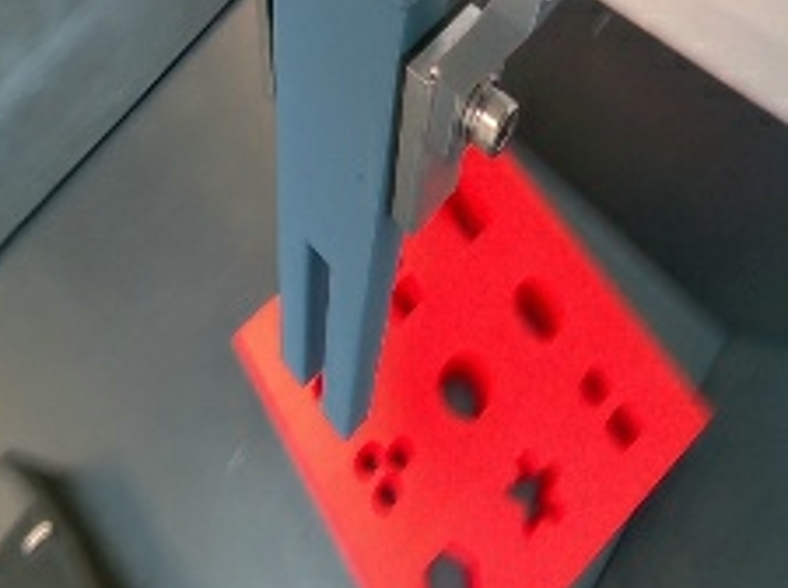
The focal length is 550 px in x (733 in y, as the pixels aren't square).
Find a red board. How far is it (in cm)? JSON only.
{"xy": [509, 362], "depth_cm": 37.7}
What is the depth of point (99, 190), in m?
0.510
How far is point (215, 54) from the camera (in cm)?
54.7
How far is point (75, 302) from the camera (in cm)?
47.8
